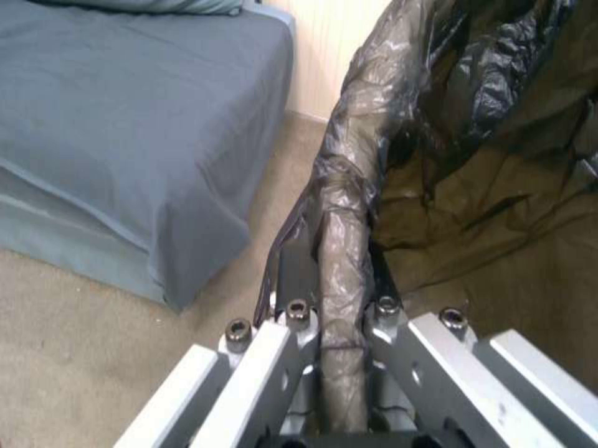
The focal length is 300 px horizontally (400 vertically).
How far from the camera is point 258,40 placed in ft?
2.690

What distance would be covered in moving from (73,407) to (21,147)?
34.2 cm

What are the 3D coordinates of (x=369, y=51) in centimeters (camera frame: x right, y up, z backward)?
(3.4, 6.3, -14.4)

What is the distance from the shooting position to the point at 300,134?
3.801ft

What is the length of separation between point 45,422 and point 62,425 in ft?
0.095

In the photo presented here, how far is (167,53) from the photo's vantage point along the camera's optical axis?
2.262ft

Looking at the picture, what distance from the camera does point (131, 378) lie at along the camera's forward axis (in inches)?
22.85

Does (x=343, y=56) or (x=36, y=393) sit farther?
(x=343, y=56)

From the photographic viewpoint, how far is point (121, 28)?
2.403ft

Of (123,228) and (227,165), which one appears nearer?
(123,228)

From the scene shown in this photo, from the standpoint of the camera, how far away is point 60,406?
0.537 metres

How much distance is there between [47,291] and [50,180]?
31.2 cm

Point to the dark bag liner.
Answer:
(339, 205)

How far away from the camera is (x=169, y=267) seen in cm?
45.9

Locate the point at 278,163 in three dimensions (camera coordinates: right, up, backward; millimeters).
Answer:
(-67, 163, -1037)

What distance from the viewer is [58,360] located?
0.580 metres

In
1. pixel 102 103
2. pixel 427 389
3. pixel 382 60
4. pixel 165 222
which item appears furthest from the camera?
pixel 102 103

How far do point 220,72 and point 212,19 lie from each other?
0.283 m
